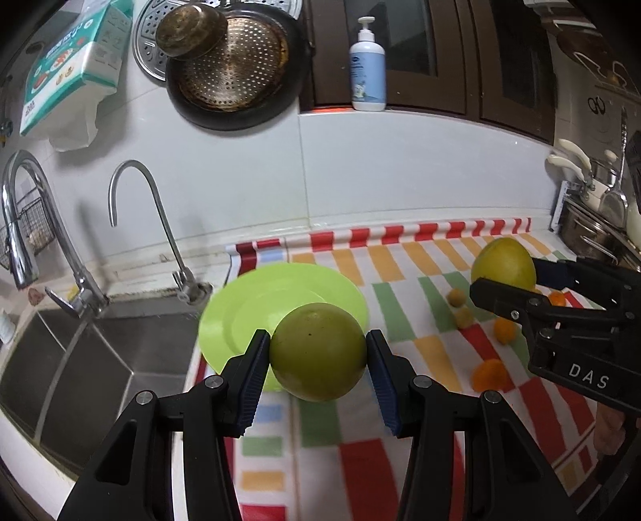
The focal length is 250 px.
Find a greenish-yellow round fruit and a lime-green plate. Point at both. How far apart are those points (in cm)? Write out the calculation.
Greenish-yellow round fruit: pixel (317, 346), depth: about 9.8 cm
Lime-green plate: pixel (259, 299), depth: about 35.3 cm
Gap across the image: about 8.6 cm
Depth gap = 35.3 - 9.8 = 25.5 cm
Total distance = sqrt(gap across the image^2 + depth gap^2) = sqrt(8.6^2 + 25.5^2) = 26.9 cm
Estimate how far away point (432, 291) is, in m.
0.35
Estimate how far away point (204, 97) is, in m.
0.26
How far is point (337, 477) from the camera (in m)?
0.16
